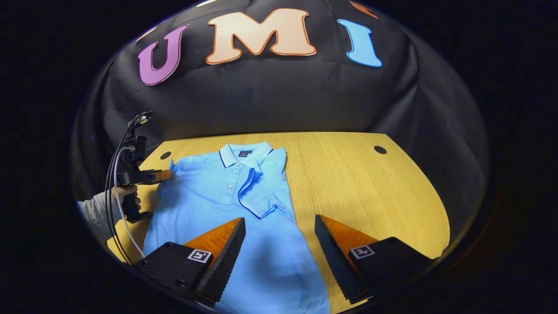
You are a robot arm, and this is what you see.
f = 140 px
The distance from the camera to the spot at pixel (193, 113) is 45.3 cm.
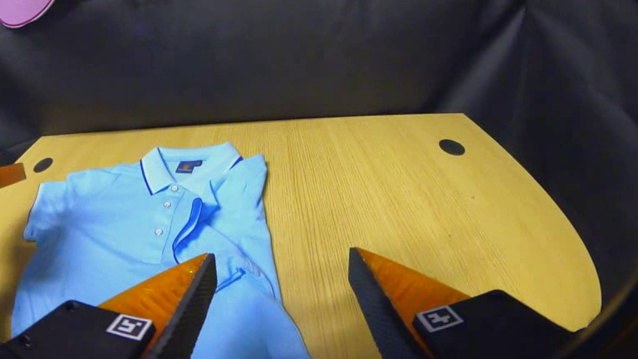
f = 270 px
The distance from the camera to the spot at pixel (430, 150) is 46.3 cm.
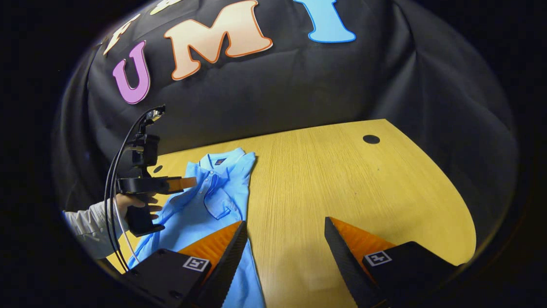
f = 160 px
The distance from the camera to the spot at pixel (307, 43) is 36.6 cm.
